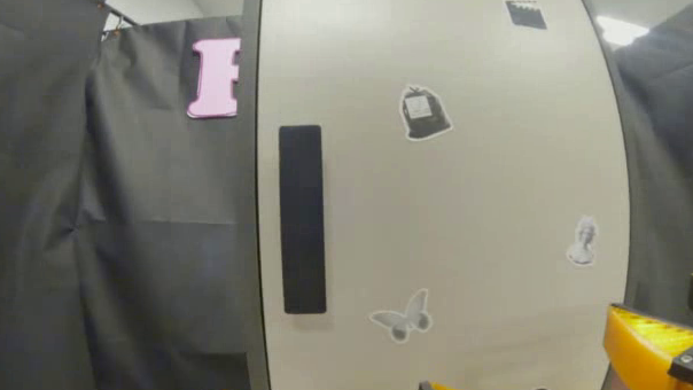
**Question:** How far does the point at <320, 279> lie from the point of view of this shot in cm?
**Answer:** 27.5

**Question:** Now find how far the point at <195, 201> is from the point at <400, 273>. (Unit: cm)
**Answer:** 82.4

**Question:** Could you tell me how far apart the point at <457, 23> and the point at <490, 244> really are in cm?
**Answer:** 24.9

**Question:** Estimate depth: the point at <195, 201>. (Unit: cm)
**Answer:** 97.4

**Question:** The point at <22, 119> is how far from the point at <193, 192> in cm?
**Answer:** 58.2

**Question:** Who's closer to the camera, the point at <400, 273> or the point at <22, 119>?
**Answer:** point at <400, 273>

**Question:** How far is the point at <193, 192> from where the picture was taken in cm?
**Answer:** 98.0

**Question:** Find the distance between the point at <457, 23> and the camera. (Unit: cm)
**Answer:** 32.5

